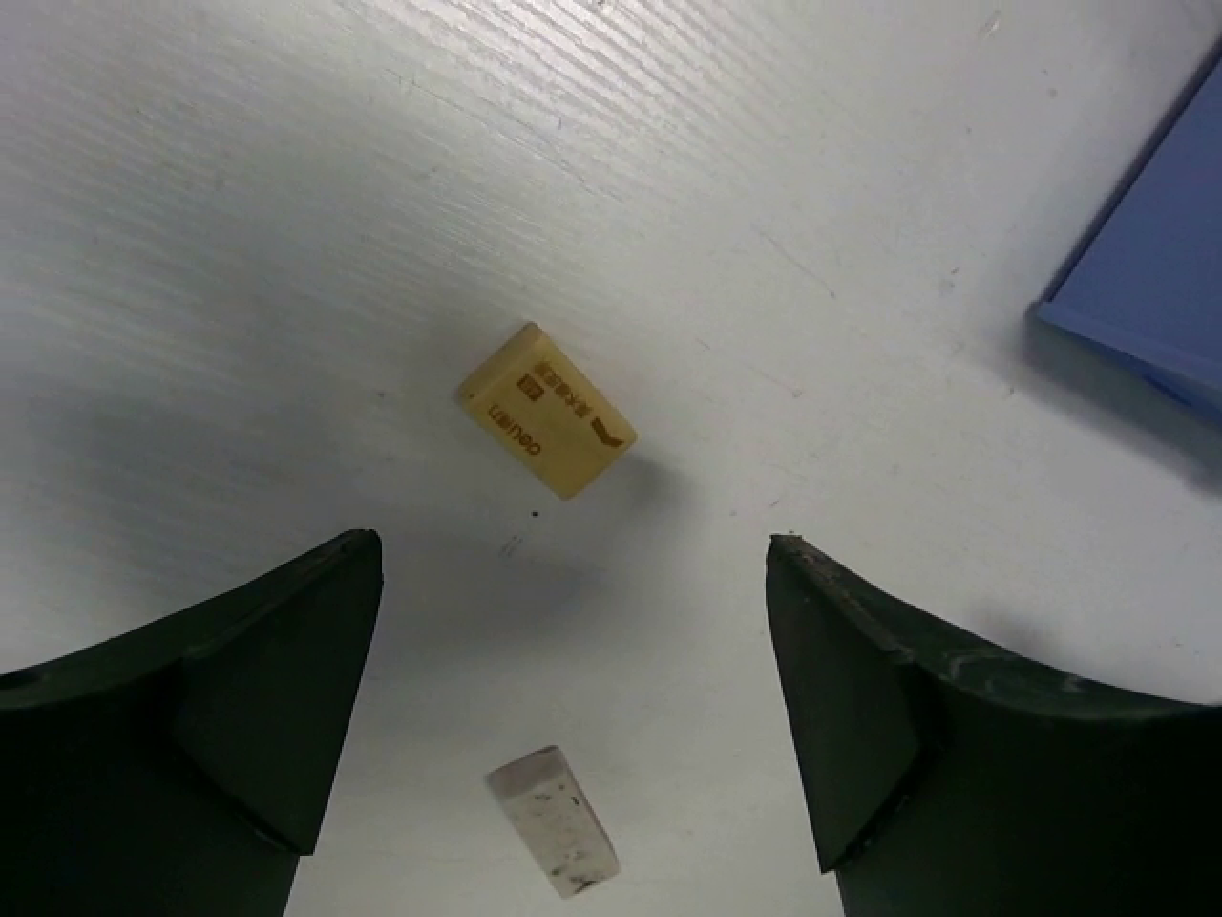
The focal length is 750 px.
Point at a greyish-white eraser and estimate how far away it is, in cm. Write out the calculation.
Location: (554, 820)
Endpoints: (521, 840), (588, 804)
Apparent span = sqrt((588 - 521)**2 + (840 - 804)**2) = 76 px
Physical span ~ 2.2 cm
Depth = focal length * physical span / apparent span = 750 * 2.2 / 76 = 21.7 cm
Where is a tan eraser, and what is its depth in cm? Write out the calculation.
Location: (547, 411)
Endpoints: (491, 356), (601, 473)
Apparent span = sqrt((601 - 491)**2 + (473 - 356)**2) = 161 px
Physical span ~ 3.4 cm
Depth = focal length * physical span / apparent span = 750 * 3.4 / 161 = 15.8 cm
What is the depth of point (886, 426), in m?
0.195
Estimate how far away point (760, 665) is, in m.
0.224
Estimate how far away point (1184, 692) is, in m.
0.297
